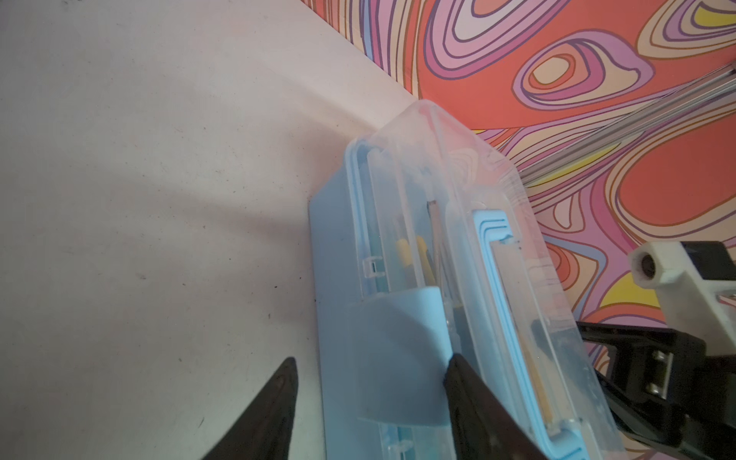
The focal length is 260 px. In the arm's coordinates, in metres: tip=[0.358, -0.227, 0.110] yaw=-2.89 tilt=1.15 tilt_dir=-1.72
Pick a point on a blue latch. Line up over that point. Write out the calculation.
Blue latch: at (395, 350)
Where the gripper would land: (262, 381)
Error right in the picture ≈ 0.013 m
Error up in the picture ≈ 0.009 m
Picture right, in the arm's axes = (cos(yaw), sin(yaw)) = (cos(-2.89), sin(-2.89)) = (-0.969, -0.249)
Picture up, in the arm's axes = (-sin(yaw), cos(yaw)) = (0.249, -0.969)
Move = error right × picture right + error up × picture up = 0.013 × (-0.969, -0.249) + 0.009 × (0.249, -0.969) = (-0.010, -0.012) m
New position = tip + move = (0.358, -0.227) + (-0.010, -0.012) = (0.348, -0.239) m
Distance to move = √((-0.010)² + (-0.012)²) = 0.016 m
Lined up to begin with (within 0.02 m)? 0.016 < 0.02, so yes
